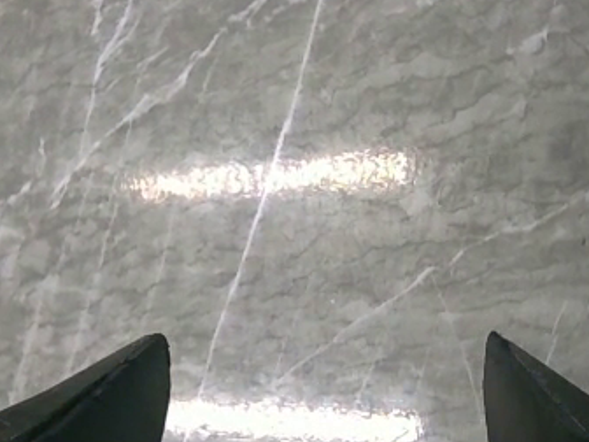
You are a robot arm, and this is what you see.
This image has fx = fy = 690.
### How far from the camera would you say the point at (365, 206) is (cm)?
30.0cm, roughly.

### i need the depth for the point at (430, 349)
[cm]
Depth: 28.8cm.

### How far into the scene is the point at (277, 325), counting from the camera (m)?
I'd estimate 0.316m.

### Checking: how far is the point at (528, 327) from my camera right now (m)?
Around 0.272m.

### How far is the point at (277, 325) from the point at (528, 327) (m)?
It comes to 0.112m.

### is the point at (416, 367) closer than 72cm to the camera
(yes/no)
yes

